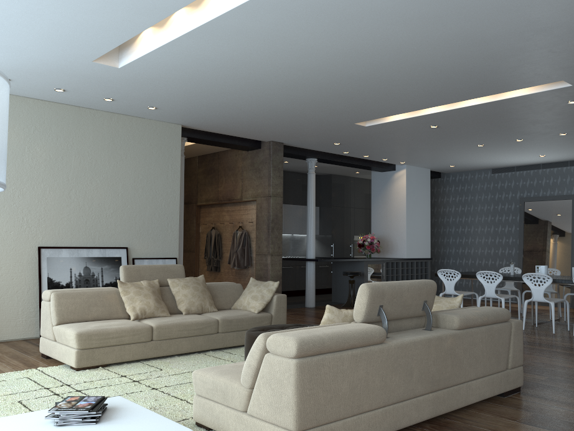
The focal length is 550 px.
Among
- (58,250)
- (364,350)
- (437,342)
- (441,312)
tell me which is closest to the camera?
(364,350)

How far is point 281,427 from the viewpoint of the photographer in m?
2.95

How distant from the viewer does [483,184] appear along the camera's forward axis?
1270cm

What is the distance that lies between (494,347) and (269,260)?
5.58m

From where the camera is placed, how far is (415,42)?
489 centimetres

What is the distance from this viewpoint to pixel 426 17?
434cm

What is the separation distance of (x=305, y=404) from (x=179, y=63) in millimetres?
3845

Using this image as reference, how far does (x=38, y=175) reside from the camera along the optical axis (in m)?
7.01

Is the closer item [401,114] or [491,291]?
[401,114]

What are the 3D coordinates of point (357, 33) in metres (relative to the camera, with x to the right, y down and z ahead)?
(0.60, -1.55, 4.70)

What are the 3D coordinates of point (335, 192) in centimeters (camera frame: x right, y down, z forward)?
(122, -57, 1389)

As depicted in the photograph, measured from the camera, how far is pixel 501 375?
427cm

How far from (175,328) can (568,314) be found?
5.66 meters

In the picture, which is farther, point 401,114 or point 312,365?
point 401,114

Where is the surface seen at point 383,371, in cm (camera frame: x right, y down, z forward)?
(58, 94, 332)

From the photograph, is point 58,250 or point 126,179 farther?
point 126,179

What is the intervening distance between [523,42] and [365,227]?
9.93 metres

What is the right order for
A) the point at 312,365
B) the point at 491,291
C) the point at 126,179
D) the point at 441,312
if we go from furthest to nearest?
the point at 491,291 → the point at 126,179 → the point at 441,312 → the point at 312,365

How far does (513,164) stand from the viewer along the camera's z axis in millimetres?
11835

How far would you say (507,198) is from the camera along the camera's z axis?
1224cm

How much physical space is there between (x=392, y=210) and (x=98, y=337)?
8.38 metres

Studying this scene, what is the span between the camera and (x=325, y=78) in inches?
236

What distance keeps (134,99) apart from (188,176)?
461 cm
